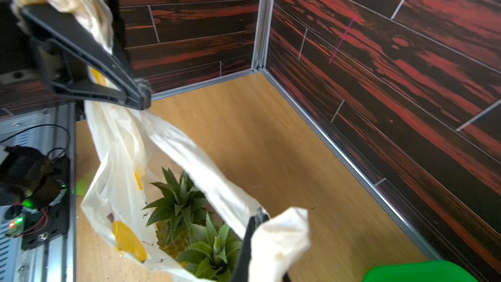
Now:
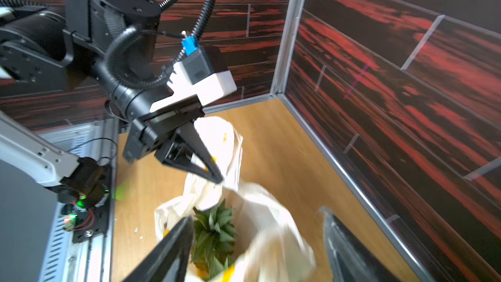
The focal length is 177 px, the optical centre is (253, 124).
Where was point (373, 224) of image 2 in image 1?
[361, 190]
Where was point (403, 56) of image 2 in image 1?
[393, 3]
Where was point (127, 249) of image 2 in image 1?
[94, 249]
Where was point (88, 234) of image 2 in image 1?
[42, 237]
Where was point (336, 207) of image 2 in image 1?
[325, 177]
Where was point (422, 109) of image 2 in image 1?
[412, 62]
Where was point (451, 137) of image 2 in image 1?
[442, 88]
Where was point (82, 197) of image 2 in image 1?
[27, 193]
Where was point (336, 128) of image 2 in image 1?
[321, 96]
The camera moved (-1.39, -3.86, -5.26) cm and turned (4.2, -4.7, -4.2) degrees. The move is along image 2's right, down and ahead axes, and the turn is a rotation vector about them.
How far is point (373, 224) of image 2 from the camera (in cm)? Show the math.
Match in image 1: (361, 190)
Lens distortion: small, but non-square pixels can throw off triangulation
Depth by eye ~ 54.2 cm
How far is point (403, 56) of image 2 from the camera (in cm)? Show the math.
Match in image 1: (393, 3)
Lens distortion: small, but non-square pixels can throw off triangulation
Depth by eye ~ 41.5 cm
